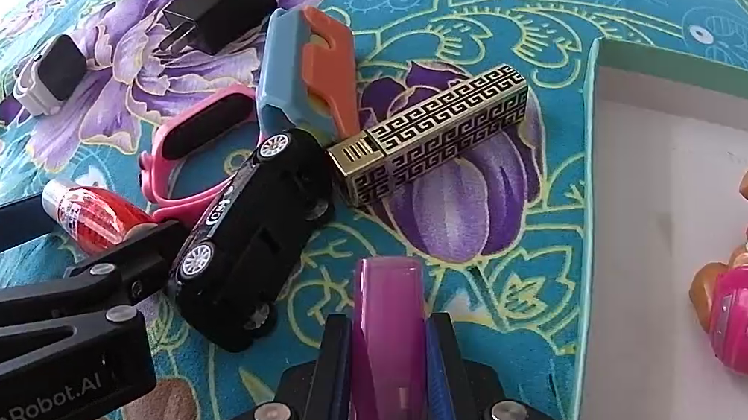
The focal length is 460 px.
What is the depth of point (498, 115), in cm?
16.4
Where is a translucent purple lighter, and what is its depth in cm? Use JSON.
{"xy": [390, 415], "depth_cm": 10.4}
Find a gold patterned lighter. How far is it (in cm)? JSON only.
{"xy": [390, 153], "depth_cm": 14.8}
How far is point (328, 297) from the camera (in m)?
0.140
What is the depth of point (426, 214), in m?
0.155
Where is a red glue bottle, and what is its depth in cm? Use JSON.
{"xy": [96, 217], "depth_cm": 13.7}
